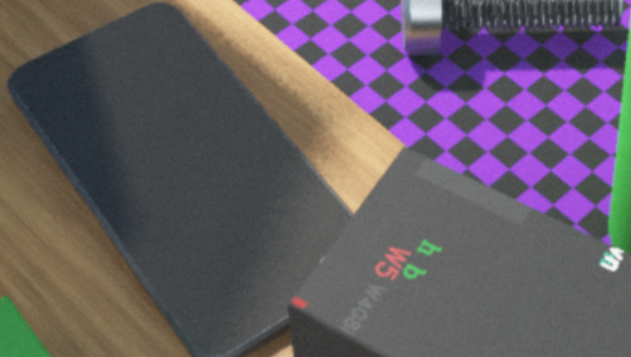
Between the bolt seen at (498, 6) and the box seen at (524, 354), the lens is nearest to the box.
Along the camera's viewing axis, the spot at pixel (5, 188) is 0.465 m out.
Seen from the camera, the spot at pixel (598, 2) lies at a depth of 0.475 m.
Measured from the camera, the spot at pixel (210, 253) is 0.435 m away.
